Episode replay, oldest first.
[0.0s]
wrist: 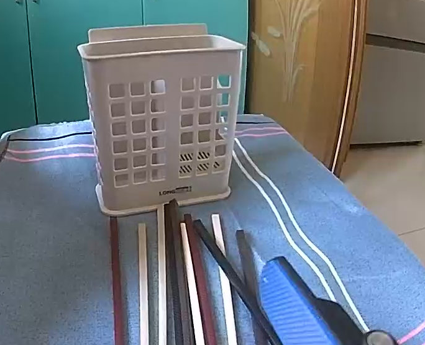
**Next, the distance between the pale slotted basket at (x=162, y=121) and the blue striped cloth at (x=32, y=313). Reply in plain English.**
That's roughly 0.190 m.

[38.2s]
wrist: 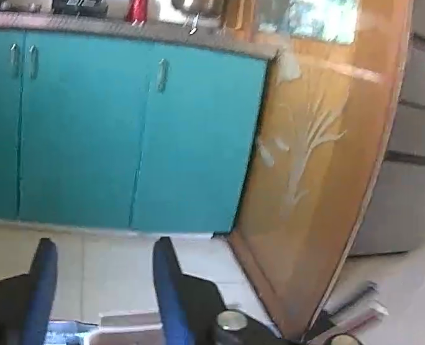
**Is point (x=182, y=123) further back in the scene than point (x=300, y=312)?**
yes

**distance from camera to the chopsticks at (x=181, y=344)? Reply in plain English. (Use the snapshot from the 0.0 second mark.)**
It's roughly 0.218 m from the lens.

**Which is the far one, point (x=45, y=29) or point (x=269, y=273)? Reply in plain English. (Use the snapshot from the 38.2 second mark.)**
point (x=269, y=273)

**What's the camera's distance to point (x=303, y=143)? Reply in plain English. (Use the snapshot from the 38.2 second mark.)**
Around 1.177 m.

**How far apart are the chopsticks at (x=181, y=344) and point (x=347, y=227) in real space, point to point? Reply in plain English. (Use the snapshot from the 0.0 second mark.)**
About 0.194 m apart.

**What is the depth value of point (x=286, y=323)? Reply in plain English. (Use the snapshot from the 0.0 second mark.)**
0.098 m or so.

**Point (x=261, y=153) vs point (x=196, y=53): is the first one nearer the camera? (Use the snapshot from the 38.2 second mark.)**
no

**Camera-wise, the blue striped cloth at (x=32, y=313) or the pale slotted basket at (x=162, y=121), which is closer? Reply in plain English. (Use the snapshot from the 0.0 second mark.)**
The nearer one is the blue striped cloth.

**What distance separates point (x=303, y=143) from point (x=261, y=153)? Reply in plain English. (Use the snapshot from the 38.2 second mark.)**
My estimate is 0.265 m.

